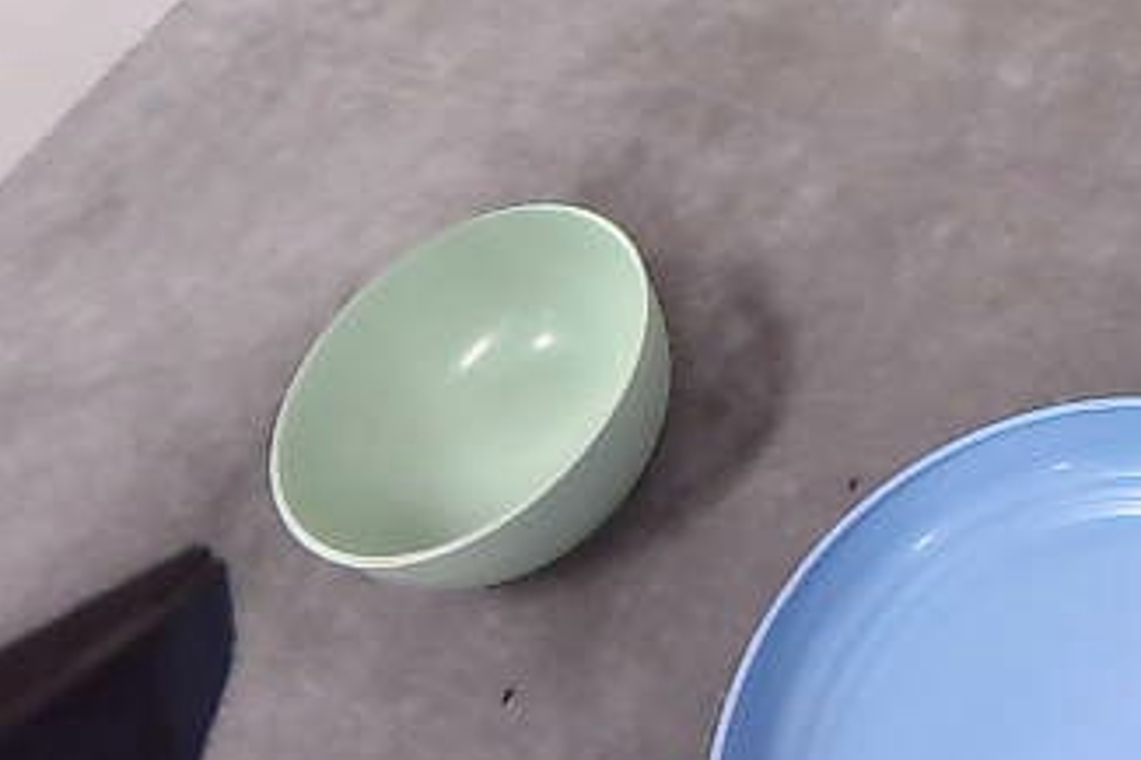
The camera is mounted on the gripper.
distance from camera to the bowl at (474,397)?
56.9 centimeters.
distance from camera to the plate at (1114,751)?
38.8 centimeters.
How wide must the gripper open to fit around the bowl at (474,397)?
13.3 centimeters.
